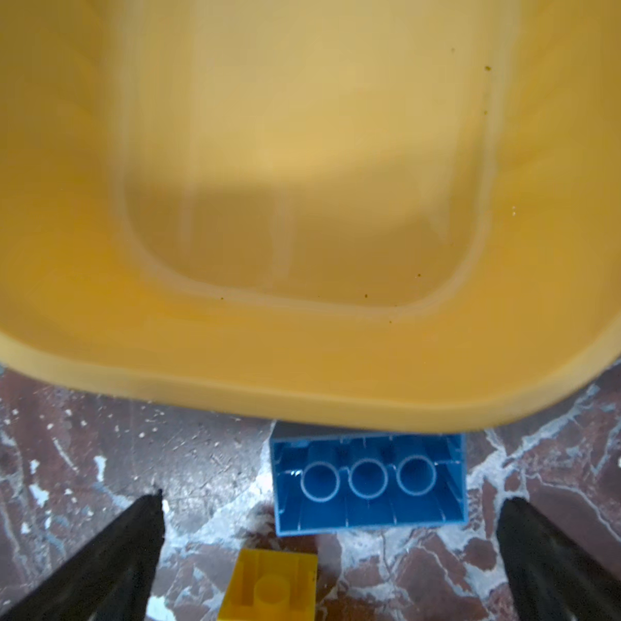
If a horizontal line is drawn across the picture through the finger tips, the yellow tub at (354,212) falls above it.
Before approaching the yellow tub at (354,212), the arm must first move 0.012 m to the right and 0.061 m up.
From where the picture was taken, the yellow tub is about 0.127 m away.
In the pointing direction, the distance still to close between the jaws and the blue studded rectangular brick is 0.027 m.
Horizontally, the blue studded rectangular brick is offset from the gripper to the right.
